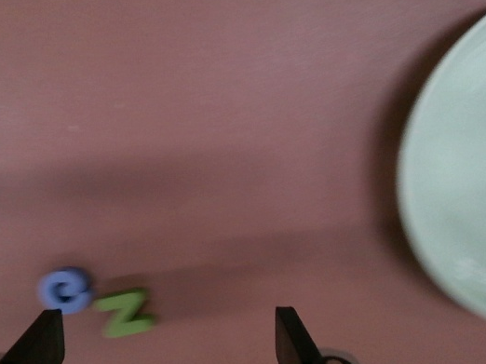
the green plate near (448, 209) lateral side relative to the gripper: right
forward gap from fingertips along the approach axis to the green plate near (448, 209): 5.9cm
